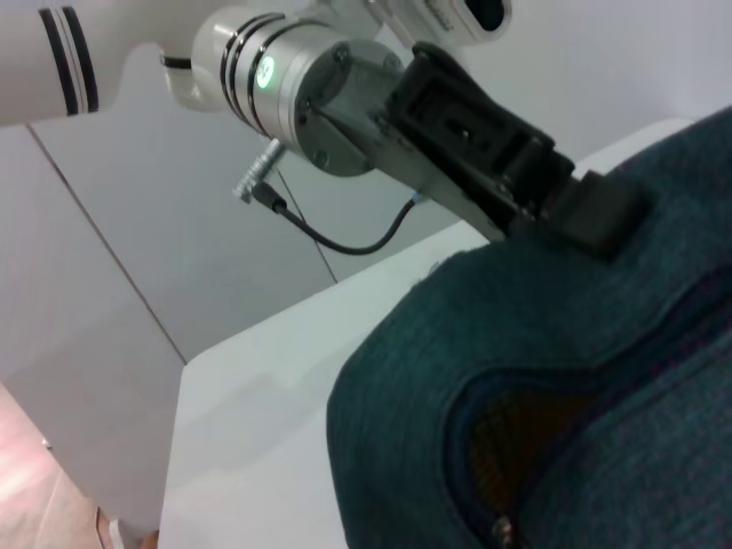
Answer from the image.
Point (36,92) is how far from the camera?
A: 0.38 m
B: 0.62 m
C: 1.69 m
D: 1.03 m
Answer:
A
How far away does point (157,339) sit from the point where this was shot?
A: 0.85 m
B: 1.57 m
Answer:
B
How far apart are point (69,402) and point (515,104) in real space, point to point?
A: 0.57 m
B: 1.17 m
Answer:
B
